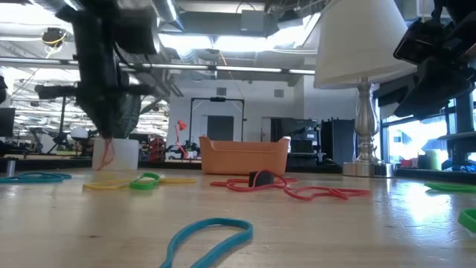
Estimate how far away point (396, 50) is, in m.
0.368
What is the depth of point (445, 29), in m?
0.316
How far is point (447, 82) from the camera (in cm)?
31.0
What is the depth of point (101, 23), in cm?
39.0
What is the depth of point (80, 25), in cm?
38.1
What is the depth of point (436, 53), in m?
0.343
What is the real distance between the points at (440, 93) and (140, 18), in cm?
44.6
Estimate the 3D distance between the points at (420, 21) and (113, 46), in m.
0.470
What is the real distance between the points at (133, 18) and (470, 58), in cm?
46.5
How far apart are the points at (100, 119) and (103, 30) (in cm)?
14.8
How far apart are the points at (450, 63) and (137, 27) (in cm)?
44.3
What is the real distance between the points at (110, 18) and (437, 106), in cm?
50.5
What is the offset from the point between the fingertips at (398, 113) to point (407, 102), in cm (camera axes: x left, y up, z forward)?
-0.8, 1.4, -0.6
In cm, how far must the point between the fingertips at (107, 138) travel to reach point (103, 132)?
1.9
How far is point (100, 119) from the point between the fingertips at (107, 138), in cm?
3.9
